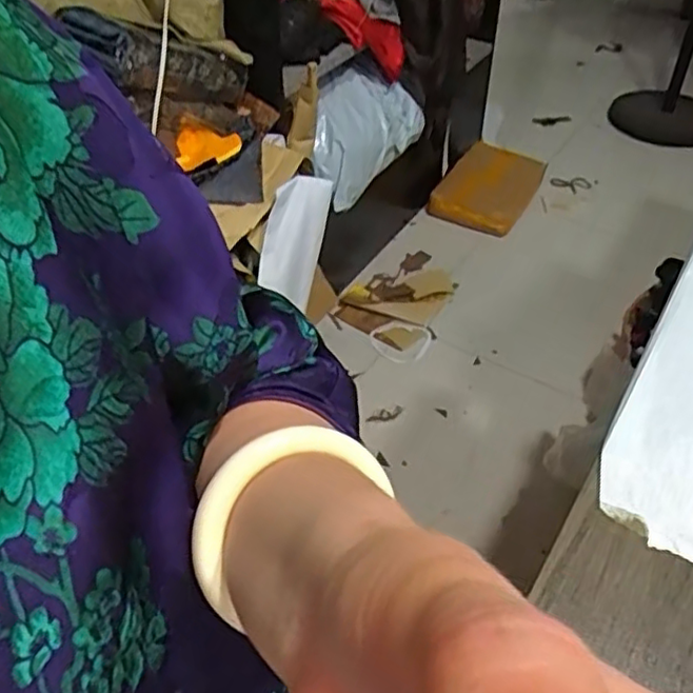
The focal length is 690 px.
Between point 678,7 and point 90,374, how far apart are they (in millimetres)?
2146

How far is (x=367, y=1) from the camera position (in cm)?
118.9

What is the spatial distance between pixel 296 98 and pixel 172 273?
2.799 feet

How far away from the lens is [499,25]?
1.718 meters

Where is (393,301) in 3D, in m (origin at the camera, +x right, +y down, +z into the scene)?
(0.107, -0.102, 1.568)

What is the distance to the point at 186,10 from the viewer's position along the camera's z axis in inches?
39.09

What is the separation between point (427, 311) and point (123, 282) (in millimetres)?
1331

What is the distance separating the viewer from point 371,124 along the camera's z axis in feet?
4.311

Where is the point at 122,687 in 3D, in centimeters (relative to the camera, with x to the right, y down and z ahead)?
(-7.6, 11.6, 23.4)

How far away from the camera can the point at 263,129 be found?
1.117 metres

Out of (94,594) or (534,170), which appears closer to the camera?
(94,594)

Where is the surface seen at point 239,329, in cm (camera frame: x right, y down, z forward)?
(-4.6, -0.7, 29.6)

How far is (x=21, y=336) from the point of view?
209 millimetres

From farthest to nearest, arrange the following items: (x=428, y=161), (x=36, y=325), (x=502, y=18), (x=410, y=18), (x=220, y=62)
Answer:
(x=502, y=18), (x=428, y=161), (x=410, y=18), (x=220, y=62), (x=36, y=325)

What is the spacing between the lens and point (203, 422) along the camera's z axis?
0.290 metres

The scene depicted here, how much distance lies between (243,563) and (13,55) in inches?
6.96

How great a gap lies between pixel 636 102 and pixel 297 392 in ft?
6.933

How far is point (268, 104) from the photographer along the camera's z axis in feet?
3.615

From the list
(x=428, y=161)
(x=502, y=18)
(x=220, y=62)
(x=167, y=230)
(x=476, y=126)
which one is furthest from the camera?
(x=476, y=126)

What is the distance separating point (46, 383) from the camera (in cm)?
21.1

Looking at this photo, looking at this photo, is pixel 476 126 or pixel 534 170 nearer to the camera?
pixel 534 170

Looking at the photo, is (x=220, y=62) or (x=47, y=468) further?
(x=220, y=62)

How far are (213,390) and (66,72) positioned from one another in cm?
13.1
